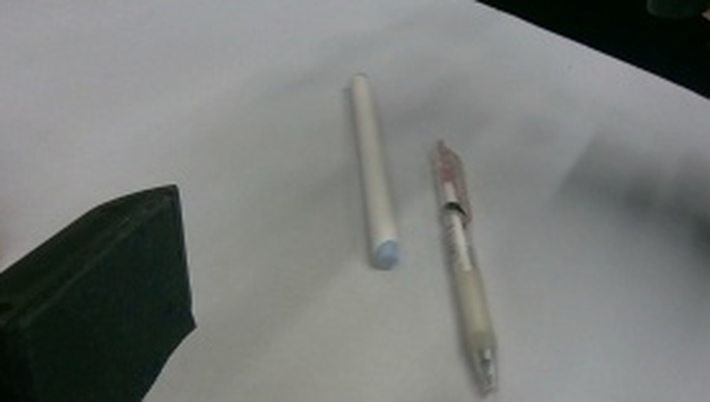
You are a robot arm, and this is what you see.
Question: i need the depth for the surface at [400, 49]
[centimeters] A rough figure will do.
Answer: 39 cm.

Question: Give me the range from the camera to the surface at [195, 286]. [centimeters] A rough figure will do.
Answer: 23 cm.

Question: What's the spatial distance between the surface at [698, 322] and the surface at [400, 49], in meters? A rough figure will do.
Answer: 0.26 m.

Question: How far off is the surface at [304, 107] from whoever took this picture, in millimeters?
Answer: 329 mm.

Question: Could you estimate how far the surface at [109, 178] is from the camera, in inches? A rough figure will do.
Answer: 11 in.

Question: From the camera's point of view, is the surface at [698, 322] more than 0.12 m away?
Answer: Yes.

